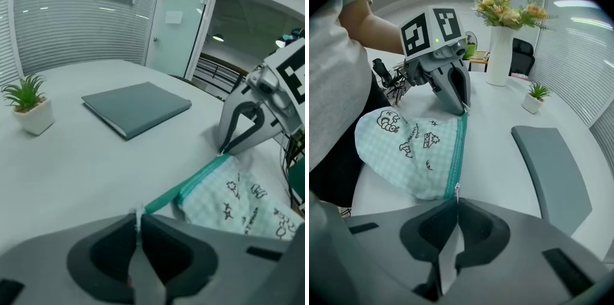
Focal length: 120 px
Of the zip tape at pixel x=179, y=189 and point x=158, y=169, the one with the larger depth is point x=158, y=169.
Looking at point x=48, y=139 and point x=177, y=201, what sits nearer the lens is point x=177, y=201.
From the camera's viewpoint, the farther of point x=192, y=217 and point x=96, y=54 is point x=96, y=54.
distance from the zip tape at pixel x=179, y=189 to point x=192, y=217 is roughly 0.032 m
